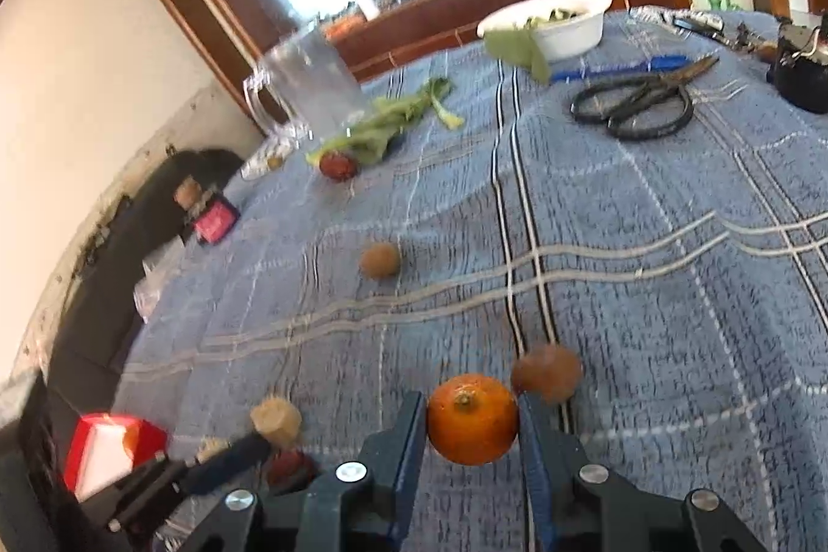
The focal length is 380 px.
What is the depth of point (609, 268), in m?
0.162
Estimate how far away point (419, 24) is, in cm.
69.5
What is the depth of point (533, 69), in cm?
29.5
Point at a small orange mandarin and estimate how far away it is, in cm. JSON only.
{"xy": [472, 419], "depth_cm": 10.4}
